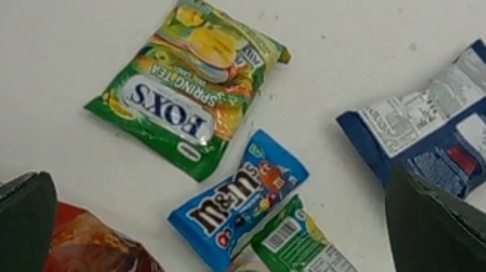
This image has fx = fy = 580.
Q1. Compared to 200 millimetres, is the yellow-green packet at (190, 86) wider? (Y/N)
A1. N

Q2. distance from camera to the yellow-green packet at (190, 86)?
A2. 54.3 centimetres

